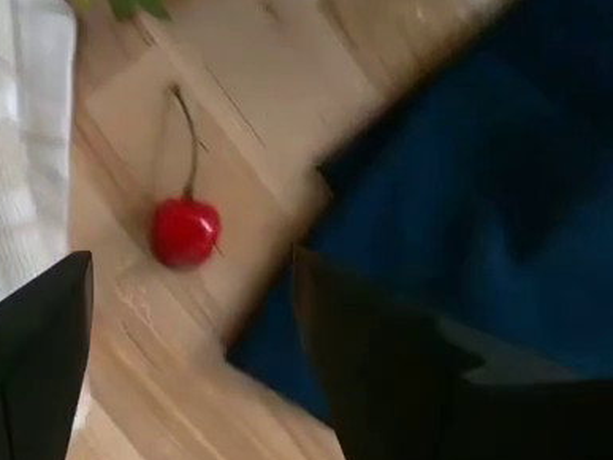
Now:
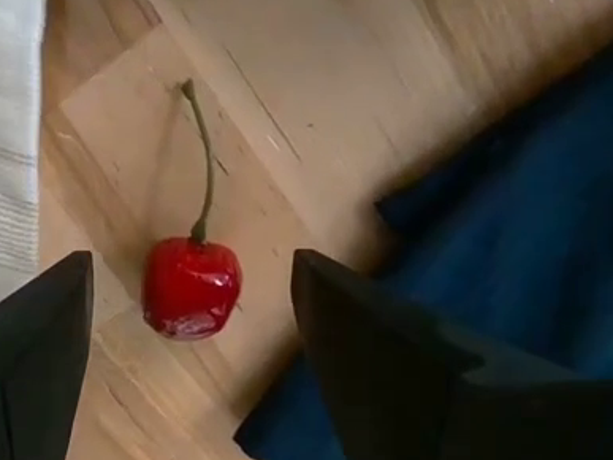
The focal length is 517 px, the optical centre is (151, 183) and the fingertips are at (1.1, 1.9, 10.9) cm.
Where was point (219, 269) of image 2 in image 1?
[204, 218]
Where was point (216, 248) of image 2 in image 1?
[202, 203]
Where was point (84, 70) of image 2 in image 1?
[101, 79]
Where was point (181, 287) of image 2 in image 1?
[179, 227]
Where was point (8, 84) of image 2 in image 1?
[48, 89]
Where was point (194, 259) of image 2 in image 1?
[187, 206]
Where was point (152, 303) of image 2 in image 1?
[158, 242]
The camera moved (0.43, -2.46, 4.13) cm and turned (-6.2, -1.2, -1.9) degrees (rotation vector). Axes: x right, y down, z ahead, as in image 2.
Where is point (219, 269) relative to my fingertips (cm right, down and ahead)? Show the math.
In image 1: (204, 218)
Lens distortion: small
Corrected for the turn = (204, 218) rotated by (6.2, 1.2, 1.9) degrees = (215, 164)
Disparity in y = 164 − 269 = -105 px
Pixels from centre = 164 − 183 = -19 px
Depth = (focal length × move down − pixels from centre × move ahead) / disparity = (517 × (-2.46) − (-19) × 4.13) / (-105) = (-1271.82 − (-78.47)) / (-105) = -1193.35 / (-105) = 11.4 cm
Right of the camera = (x − centre x) × depth / focal length = (219 − 151) × 11.4 / 517 = 1.5 cm
Down from the camera = (y − centre y) × depth / focal length = (269 − 183) × 11.4 / 517 = 1.9 cm
From the fingertips = (right, down, depth) − fingertips = (1.5, 1.9, 11.4) − (1.1, 1.9, 10.9) = (0.4, 0.0, 0.5) cm
Would the fingertips close on that exact spot? yes
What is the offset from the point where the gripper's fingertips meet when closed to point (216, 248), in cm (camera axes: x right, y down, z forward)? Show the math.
In image 1: (202, 203)
Lens distortion: small
Corrected for the turn = (202, 203) rotated by (6.2, 1.2, 1.9) degrees = (213, 149)
Disparity in y = 149 − 248 = -99 px
Pixels from centre = 149 − 183 = -34 px
Depth = (focal length × move down − pixels from centre × move ahead) / disparity = (517 × (-2.46) − (-34) × 4.13) / (-99) = (-1271.82 − (-140.42)) / (-99) = -1131.4 / (-99) = 11.4 cm
Right of the camera = (x − centre x) × depth / focal length = (216 − 151) × 11.4 / 517 = 1.4 cm
Down from the camera = (y − centre y) × depth / focal length = (248 − 183) × 11.4 / 517 = 1.4 cm
From the fingertips = (right, down, depth) − fingertips = (1.4, 1.4, 11.4) − (1.1, 1.9, 10.9) = (0.3, -0.5, 0.5) cm
Would the fingertips close on that exact spot? maybe
